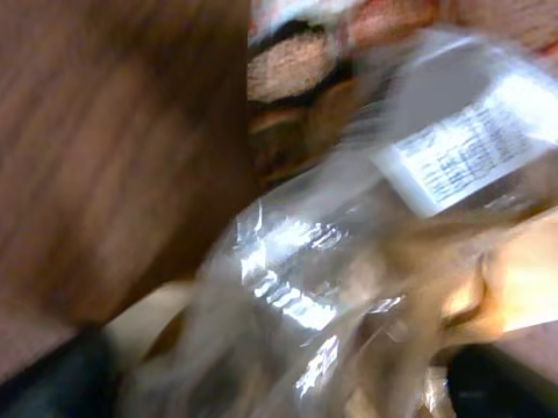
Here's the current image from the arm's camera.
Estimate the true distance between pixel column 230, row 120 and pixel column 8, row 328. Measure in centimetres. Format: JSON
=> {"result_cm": 7.5}
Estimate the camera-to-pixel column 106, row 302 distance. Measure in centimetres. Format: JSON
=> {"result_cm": 9.7}
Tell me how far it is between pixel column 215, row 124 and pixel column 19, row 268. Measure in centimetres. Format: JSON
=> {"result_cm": 5.8}
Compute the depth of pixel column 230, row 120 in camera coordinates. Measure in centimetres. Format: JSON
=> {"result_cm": 9.3}
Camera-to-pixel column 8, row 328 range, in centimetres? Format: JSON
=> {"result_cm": 9.4}
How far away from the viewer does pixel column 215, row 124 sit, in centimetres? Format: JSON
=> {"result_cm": 9.2}
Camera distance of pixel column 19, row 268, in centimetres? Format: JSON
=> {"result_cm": 9.1}
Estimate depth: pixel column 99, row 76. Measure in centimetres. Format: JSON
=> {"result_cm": 8.4}
